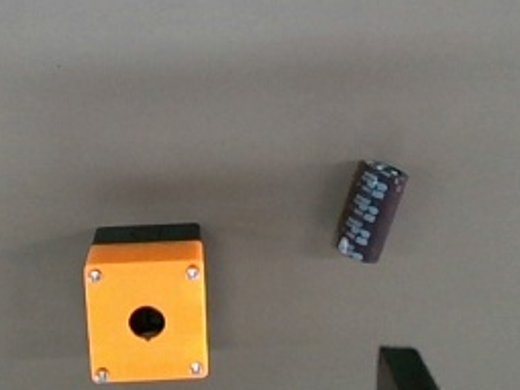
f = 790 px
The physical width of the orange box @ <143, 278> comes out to 7.2 centimetres.
